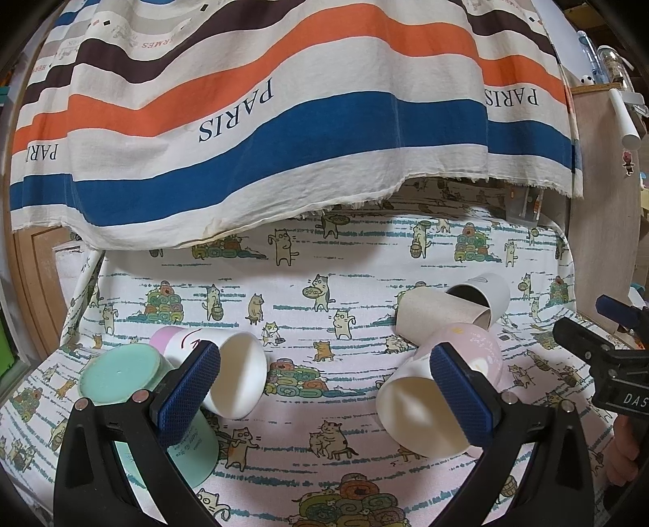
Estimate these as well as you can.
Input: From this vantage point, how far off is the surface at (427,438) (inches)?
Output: 5.8in.
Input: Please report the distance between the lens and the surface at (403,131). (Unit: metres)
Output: 0.271m.
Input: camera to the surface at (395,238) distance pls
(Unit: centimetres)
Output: 34.3cm.
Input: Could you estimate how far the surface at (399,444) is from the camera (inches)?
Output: 6.3in.
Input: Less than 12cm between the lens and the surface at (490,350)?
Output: No.
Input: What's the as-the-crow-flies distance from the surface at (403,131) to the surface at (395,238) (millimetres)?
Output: 150mm.
